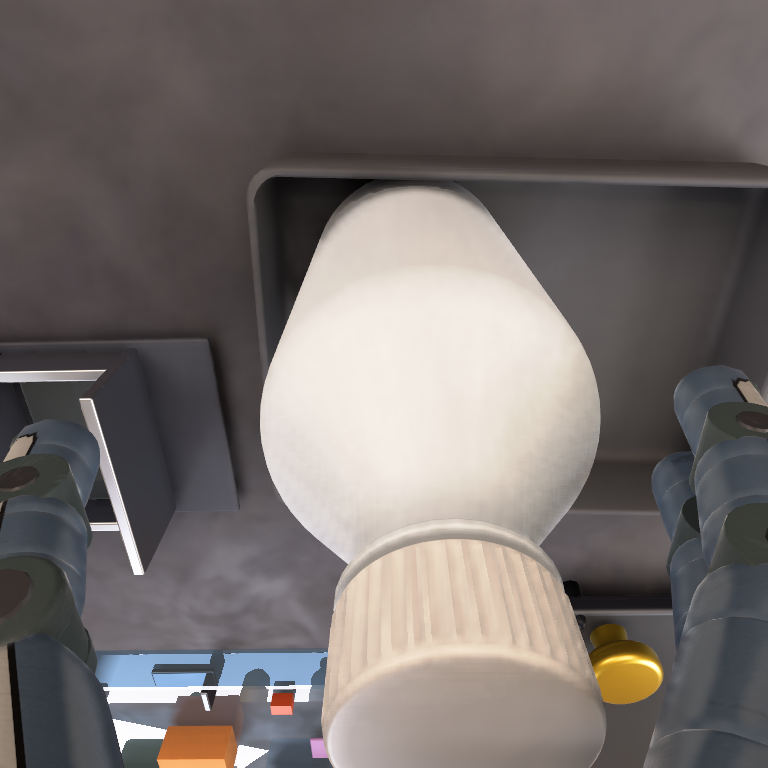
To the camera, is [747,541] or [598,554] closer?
[747,541]

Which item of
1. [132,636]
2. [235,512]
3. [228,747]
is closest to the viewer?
[235,512]

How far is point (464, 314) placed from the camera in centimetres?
9.8

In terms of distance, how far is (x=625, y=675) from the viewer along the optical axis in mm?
269

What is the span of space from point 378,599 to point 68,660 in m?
0.037

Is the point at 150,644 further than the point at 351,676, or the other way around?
the point at 150,644

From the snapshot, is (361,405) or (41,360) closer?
(361,405)

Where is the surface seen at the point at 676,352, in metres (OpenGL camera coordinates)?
(0.120, 0.013, -0.241)

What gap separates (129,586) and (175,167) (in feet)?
0.720

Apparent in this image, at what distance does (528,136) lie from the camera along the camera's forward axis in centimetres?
20.5

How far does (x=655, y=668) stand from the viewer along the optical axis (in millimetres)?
267

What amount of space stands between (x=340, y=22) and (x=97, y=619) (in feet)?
1.036

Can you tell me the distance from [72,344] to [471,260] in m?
0.191

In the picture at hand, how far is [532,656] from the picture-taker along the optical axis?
2.31 inches

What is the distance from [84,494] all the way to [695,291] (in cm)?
22.2

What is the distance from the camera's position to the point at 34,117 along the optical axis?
0.668ft

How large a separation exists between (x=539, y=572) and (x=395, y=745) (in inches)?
1.00

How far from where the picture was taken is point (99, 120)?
0.204 metres

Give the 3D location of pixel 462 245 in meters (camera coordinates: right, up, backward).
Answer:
(0.016, 0.029, -0.121)

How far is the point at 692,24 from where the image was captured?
189 millimetres

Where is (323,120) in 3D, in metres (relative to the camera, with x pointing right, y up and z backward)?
(-0.021, 0.092, -0.203)

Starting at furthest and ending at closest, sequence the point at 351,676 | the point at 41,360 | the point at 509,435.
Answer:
1. the point at 41,360
2. the point at 509,435
3. the point at 351,676

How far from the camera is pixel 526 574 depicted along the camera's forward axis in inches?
2.70
